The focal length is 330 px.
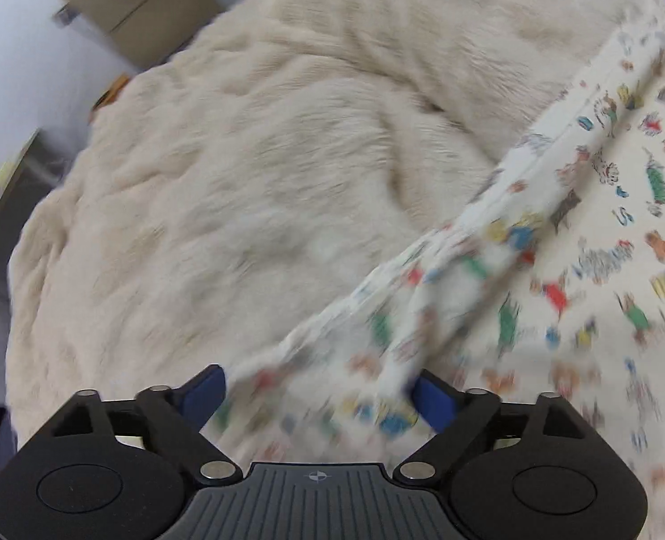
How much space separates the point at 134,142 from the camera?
1.728ft

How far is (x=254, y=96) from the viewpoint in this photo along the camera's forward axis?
0.378 metres

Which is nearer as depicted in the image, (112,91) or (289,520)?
(289,520)

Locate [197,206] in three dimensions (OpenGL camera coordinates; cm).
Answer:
(-11.8, 5.7, -27.8)

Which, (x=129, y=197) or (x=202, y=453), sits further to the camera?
(x=129, y=197)

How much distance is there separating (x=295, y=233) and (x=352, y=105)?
0.138 metres

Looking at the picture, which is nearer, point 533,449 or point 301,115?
point 533,449

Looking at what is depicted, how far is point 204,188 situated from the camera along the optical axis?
291 millimetres

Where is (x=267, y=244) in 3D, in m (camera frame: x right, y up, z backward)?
(-0.047, 0.019, -0.242)

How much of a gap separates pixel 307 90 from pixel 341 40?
7.9 cm

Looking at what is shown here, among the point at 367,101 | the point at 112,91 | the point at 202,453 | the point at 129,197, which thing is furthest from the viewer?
the point at 112,91

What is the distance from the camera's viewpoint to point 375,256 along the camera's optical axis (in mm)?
221

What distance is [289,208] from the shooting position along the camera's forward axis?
25.2cm

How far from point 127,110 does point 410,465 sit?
0.809m

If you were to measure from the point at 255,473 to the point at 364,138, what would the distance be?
0.261 m

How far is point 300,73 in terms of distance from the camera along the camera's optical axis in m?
0.355

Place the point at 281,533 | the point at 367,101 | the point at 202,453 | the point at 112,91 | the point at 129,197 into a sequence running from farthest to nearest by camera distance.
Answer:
the point at 112,91 → the point at 129,197 → the point at 367,101 → the point at 202,453 → the point at 281,533

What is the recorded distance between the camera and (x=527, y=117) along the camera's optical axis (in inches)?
7.25

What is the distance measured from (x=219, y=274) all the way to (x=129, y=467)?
0.635 ft

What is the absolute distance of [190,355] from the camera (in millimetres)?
214

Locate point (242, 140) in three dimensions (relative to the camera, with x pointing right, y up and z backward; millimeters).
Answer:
(-89, 132, -317)

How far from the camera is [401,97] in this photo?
261 mm

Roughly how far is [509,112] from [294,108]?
0.202 m
